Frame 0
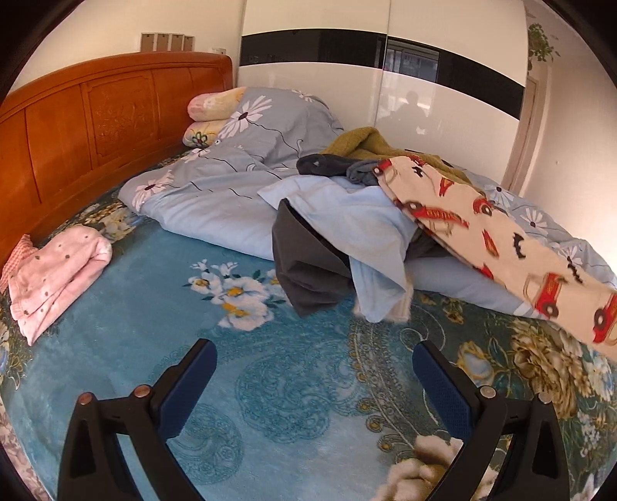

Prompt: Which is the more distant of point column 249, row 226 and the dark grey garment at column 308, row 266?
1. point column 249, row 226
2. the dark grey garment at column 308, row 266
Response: 1. point column 249, row 226

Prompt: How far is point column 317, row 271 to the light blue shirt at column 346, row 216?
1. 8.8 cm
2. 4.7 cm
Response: 1. 8.8 cm

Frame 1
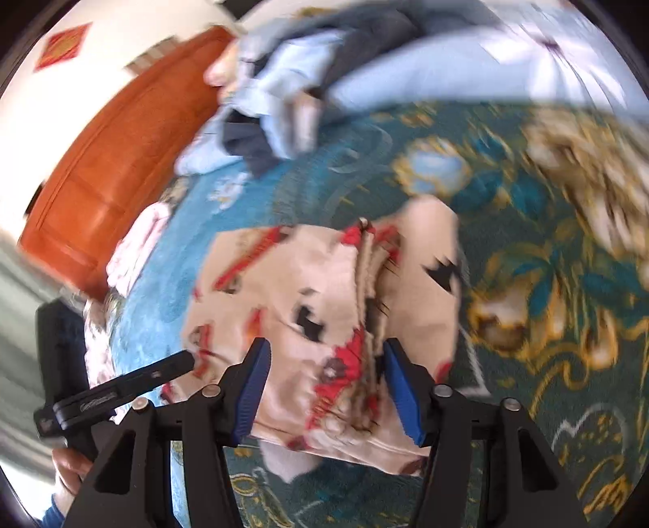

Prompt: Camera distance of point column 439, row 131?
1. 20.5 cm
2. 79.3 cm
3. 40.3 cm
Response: 1. 20.5 cm

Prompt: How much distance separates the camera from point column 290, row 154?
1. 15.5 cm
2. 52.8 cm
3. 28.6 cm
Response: 3. 28.6 cm

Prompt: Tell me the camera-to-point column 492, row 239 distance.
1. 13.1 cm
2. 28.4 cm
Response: 1. 13.1 cm

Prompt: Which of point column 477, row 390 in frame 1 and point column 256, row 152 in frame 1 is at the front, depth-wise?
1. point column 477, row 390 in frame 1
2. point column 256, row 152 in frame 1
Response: 1. point column 477, row 390 in frame 1

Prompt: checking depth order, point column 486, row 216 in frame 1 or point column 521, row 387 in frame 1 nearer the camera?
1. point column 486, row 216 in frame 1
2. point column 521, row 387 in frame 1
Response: 2. point column 521, row 387 in frame 1

